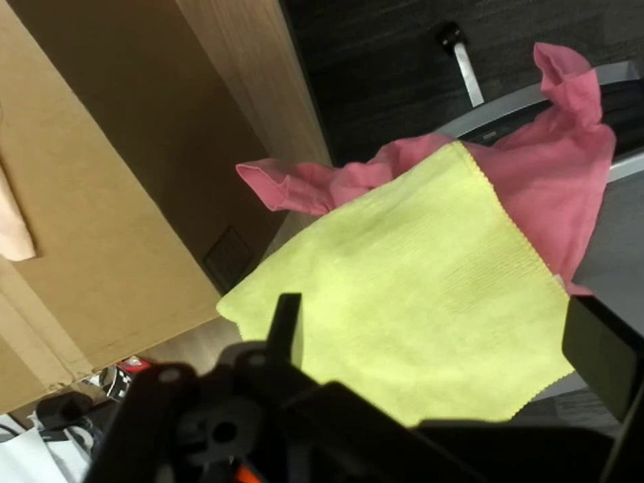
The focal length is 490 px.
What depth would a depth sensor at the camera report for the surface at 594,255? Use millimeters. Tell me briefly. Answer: Approximately 255 millimetres.
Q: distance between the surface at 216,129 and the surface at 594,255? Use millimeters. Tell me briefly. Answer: Approximately 387 millimetres.
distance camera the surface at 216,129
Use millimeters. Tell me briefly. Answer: Close to 519 millimetres.
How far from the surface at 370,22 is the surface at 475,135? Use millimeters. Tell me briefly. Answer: Straight line: 570 millimetres.
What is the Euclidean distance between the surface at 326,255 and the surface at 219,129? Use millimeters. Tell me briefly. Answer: That's roughly 323 millimetres.
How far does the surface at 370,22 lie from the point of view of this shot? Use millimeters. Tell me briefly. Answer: Close to 1192 millimetres.
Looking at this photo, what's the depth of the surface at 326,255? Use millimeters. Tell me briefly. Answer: Somewhere near 254 millimetres.
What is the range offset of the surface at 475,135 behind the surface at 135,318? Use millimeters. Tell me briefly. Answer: 346 millimetres behind.
